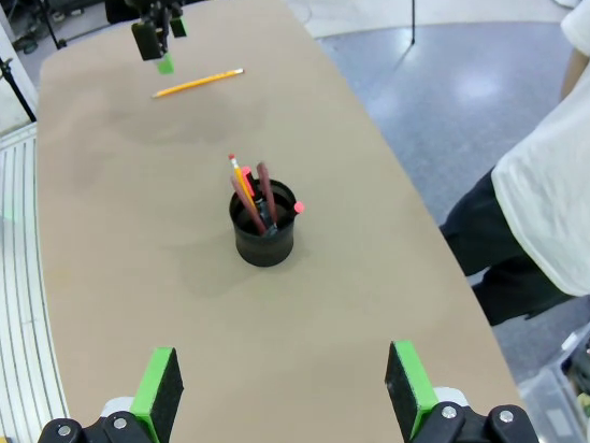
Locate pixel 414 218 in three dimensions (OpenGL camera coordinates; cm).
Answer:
(18.4, 0.5, -58.4)

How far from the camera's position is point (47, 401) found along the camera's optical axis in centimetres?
53.7

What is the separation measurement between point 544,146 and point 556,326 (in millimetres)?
1337

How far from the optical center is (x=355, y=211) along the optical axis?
1.922 ft

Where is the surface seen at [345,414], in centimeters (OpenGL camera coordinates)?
(6.6, -24.2, -44.9)

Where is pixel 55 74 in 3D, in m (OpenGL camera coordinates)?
(-0.532, 0.340, -0.720)

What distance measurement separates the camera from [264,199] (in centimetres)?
49.0

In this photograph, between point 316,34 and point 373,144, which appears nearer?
point 373,144

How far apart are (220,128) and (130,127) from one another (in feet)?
0.552

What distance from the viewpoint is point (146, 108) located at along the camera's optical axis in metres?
0.671

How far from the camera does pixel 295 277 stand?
0.532 m

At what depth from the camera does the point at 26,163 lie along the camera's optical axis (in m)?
0.764

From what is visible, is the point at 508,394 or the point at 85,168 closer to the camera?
the point at 508,394

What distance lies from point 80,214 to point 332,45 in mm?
2032

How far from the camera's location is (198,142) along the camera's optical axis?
2.083 ft

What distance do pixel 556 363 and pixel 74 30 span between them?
329.6cm

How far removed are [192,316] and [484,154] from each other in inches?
72.83

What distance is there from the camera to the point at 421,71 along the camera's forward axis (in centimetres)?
214.6

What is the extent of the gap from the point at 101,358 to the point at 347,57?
2.126m

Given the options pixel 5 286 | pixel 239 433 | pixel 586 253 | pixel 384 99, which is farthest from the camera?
pixel 384 99

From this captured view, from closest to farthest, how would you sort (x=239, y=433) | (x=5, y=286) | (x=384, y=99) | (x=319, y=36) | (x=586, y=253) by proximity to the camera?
(x=239, y=433) → (x=586, y=253) → (x=5, y=286) → (x=384, y=99) → (x=319, y=36)

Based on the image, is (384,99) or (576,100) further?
(384,99)

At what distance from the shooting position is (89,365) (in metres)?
0.456
